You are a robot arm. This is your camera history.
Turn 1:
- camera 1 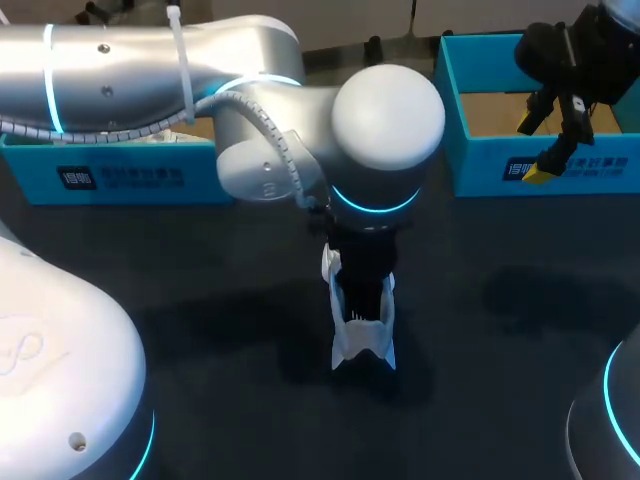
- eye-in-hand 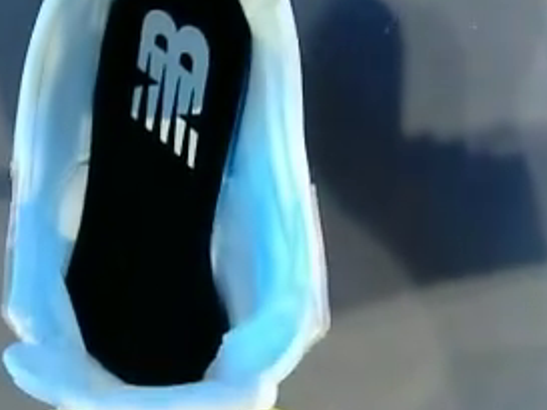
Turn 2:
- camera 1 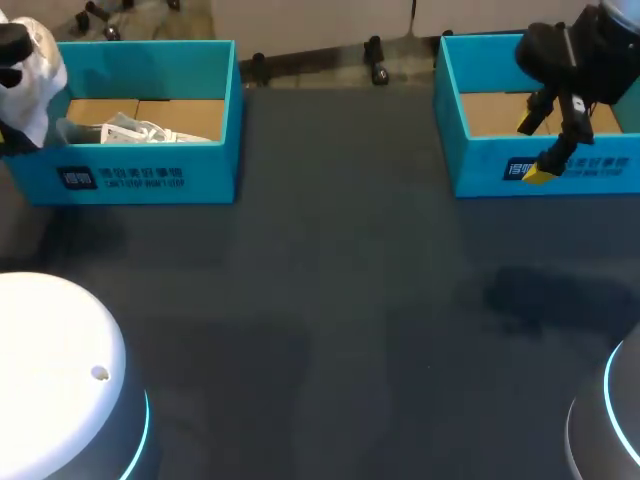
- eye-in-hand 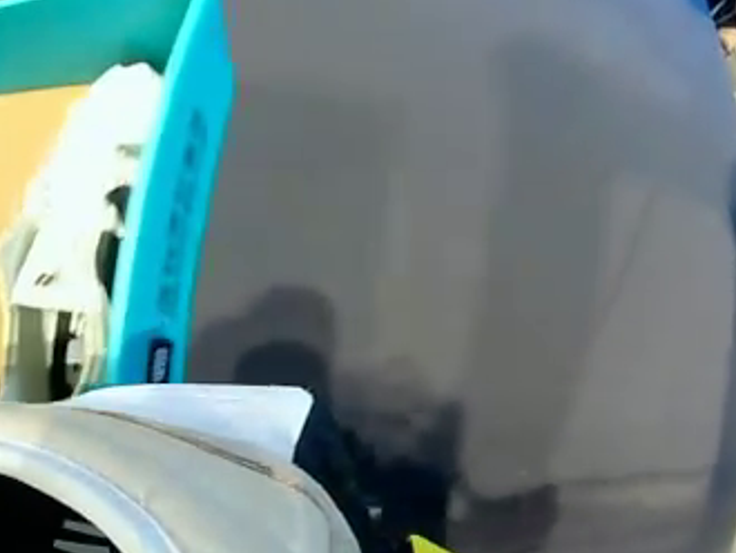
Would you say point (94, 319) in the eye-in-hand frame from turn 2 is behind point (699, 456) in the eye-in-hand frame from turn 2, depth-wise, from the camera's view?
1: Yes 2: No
2: No
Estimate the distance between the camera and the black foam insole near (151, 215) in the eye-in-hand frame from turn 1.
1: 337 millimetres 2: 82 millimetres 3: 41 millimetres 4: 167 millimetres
4: 167 millimetres
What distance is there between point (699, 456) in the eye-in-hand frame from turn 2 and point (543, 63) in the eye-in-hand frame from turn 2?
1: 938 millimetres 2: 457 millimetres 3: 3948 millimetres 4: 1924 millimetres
2: 457 millimetres
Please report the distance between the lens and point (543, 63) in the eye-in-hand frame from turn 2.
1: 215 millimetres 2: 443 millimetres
2: 443 millimetres
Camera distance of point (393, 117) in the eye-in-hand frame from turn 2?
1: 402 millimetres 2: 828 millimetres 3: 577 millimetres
1: 402 millimetres
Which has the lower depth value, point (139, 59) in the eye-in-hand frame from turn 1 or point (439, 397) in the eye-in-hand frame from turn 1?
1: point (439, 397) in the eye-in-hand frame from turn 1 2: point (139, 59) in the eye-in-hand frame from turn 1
2: point (139, 59) in the eye-in-hand frame from turn 1
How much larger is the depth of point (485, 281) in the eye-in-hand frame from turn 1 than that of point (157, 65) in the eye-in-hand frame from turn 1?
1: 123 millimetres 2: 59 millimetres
1: 123 millimetres
